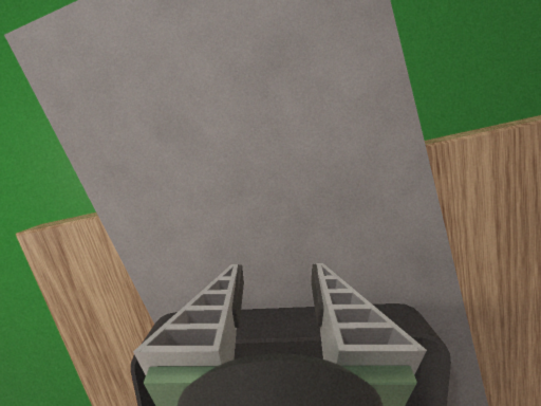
When you look at this photo, can you tell me which of the two, the surface at 425,4 or the surface at 136,243, is positioned farther away from the camera that took it? Tell me briefly.

The surface at 425,4 lies farther out.

the surface at 248,131 or the surface at 74,274 nearer to camera
Tell me briefly.

That would be the surface at 248,131.

Is the surface at 459,24 nearer the camera than the surface at 13,258 is? Answer yes or no.

Yes

What's the distance to the surface at 279,326 from the camera position? In inches, please. Tell me briefly.

Roughly 8.5 inches from the viewpoint.

Q: distance between the surface at 279,326 and the surface at 13,258? In inches, please. Tell me briefly.

Approximately 51.3 inches.

How far would I have to move to get from the surface at 74,274 to the surface at 459,24 in a straight line? In inches, please. Tell me briefly.

~44.1 inches

